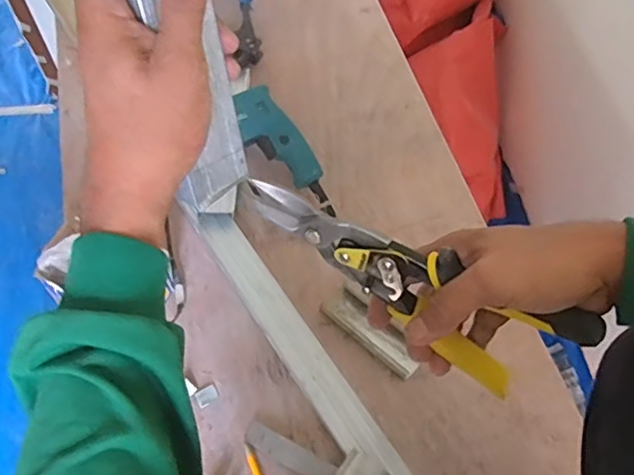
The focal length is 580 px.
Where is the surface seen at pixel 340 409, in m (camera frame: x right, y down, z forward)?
(0.029, 0.208, 0.704)

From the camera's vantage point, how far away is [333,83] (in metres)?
1.008

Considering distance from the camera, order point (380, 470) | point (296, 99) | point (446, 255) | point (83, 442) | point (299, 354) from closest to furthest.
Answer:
1. point (83, 442)
2. point (446, 255)
3. point (380, 470)
4. point (299, 354)
5. point (296, 99)

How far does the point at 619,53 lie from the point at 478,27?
0.444 meters

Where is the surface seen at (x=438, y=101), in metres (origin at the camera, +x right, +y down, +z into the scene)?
(0.318, -0.356, 1.521)

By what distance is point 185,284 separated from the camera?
0.798 metres

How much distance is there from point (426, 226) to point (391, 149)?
15.2 centimetres

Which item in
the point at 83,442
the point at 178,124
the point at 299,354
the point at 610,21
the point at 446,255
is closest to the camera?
the point at 83,442

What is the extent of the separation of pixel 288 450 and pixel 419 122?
0.571 meters

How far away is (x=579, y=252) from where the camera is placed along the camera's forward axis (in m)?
0.341

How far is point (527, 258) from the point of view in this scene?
0.340m

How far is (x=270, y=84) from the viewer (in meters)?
0.993

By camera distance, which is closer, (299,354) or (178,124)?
(178,124)

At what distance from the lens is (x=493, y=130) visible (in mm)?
1578

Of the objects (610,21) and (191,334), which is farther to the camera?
(610,21)

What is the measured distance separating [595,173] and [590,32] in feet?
0.957

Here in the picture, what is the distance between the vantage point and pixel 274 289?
77.3cm

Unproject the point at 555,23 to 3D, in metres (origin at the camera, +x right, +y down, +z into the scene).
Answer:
(0.533, -0.478, 1.302)

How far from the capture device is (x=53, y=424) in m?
0.272

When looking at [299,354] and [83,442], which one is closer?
[83,442]

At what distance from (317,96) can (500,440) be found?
0.604 m

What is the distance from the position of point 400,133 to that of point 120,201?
727 millimetres

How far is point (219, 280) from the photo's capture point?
32.19 inches
